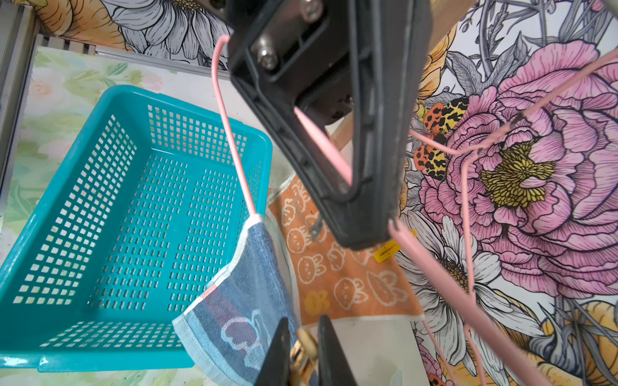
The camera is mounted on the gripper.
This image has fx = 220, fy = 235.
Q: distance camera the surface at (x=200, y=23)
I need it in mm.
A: It's 500 mm away.
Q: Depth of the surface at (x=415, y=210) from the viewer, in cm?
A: Around 51.8 cm.
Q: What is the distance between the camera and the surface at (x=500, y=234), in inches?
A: Depth: 14.9 in.
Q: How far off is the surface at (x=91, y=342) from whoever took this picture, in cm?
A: Maybe 24.9 cm.
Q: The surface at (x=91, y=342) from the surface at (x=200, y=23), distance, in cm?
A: Roughly 59.2 cm.
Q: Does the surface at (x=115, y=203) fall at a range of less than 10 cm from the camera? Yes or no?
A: No
